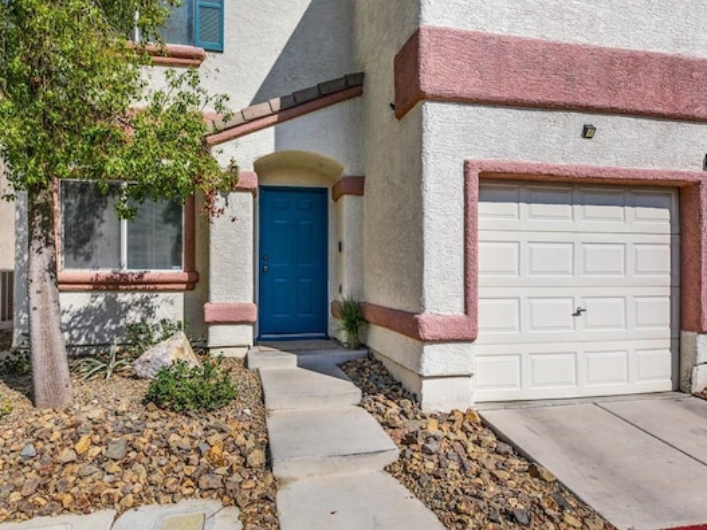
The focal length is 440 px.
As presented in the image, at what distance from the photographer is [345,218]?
6.47 metres

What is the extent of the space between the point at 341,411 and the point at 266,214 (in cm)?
355

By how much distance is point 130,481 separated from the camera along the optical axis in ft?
11.0

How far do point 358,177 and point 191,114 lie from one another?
8.53 feet

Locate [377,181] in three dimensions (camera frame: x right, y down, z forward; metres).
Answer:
(0.31, -1.11, 5.93)

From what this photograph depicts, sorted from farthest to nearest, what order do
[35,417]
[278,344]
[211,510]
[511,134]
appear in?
[278,344], [511,134], [35,417], [211,510]

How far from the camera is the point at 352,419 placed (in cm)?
437

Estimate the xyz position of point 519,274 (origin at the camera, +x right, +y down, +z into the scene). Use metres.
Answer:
(1.85, 0.11, 5.04)

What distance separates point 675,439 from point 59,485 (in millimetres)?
5381

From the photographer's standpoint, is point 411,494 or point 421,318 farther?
point 421,318

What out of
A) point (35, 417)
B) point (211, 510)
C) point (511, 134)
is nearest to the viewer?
point (211, 510)

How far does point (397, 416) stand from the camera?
4487mm

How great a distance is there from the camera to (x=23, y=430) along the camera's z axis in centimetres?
382

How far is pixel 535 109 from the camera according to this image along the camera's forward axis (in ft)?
16.4

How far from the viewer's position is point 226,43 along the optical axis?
6.85 m

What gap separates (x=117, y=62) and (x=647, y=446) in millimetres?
5987

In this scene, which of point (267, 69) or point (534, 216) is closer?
point (534, 216)

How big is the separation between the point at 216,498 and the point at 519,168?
4325 millimetres

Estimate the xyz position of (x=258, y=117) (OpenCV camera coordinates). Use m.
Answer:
(-1.30, -2.00, 5.93)

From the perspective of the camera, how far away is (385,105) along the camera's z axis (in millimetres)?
5652

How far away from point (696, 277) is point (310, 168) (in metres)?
5.25

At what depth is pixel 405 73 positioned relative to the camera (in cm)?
494

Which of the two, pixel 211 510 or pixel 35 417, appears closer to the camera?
pixel 211 510
